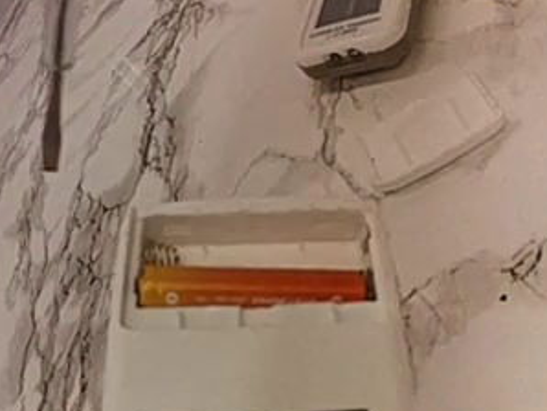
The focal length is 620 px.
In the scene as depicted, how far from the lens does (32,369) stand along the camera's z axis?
263mm

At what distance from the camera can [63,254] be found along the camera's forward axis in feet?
0.987

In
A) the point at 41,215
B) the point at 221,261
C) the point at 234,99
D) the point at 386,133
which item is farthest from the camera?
the point at 41,215

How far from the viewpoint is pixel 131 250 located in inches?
4.72

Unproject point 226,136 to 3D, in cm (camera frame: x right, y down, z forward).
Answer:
(-2.1, -3.1, 27.7)

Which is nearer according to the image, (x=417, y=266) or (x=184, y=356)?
(x=184, y=356)

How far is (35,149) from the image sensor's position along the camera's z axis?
396 millimetres

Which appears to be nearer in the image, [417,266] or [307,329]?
[307,329]

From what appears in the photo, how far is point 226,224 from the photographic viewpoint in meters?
0.127

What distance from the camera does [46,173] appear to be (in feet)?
1.195

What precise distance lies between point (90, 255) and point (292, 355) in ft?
0.665

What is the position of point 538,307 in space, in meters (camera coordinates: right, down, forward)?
(0.072, 0.026, 0.155)

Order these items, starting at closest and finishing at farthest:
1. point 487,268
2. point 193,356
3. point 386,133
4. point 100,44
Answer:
1. point 193,356
2. point 487,268
3. point 386,133
4. point 100,44

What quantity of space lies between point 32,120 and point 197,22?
0.155 metres

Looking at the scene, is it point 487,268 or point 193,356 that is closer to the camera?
point 193,356

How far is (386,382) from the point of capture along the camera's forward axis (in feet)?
0.325

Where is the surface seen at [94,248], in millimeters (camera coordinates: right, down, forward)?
(-85, 20, 287)

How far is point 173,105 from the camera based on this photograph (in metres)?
0.320

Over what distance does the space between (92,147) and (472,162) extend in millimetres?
227

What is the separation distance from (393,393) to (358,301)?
2.1 cm

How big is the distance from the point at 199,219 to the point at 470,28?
0.516ft

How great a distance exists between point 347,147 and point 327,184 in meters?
0.017

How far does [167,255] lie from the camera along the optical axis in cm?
12.5
